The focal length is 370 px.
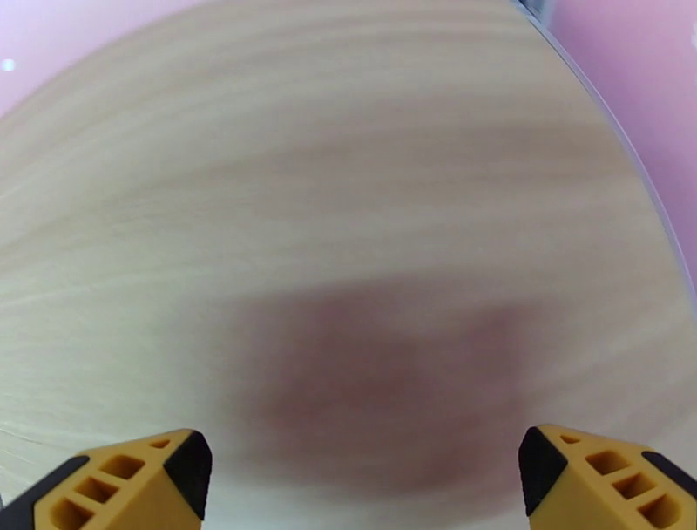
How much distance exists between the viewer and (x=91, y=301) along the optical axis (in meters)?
0.154

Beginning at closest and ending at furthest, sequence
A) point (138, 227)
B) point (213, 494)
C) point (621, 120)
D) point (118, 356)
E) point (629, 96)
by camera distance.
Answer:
1. point (213, 494)
2. point (118, 356)
3. point (138, 227)
4. point (629, 96)
5. point (621, 120)

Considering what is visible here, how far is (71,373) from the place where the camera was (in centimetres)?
13.9

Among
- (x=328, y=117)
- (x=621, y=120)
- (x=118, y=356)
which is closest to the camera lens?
(x=118, y=356)

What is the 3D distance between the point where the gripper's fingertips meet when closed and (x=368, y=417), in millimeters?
44

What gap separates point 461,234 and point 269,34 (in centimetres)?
22.3

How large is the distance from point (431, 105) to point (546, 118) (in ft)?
0.248

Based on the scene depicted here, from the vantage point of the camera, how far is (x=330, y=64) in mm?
213

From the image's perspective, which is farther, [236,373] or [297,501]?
[236,373]

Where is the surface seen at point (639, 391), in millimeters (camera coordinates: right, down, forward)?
(132, 55, 129)

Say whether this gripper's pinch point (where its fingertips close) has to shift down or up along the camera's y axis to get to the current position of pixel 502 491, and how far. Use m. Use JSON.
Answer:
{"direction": "down", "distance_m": 0.036}

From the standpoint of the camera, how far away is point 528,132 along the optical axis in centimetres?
18.7

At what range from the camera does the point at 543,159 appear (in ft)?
0.587

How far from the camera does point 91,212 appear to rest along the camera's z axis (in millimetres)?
176

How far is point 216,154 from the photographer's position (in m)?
0.185

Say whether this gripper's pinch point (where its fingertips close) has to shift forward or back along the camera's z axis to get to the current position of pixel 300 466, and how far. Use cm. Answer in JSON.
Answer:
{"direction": "forward", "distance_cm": 3.6}

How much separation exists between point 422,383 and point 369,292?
0.141 feet

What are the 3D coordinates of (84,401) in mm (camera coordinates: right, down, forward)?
(-140, 63, 134)

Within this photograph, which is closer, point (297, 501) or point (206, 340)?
point (297, 501)

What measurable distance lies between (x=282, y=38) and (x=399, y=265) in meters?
0.207

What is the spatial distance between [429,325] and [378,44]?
0.200m

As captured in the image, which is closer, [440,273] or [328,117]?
[440,273]

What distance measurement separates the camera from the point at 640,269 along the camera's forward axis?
0.500 feet

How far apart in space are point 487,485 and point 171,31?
429mm

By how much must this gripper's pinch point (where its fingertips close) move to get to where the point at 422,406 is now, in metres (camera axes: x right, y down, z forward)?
(0.021, 0.001, 0.044)

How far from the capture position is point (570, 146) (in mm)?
184

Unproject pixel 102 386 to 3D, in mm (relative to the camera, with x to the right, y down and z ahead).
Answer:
(-127, 54, 137)
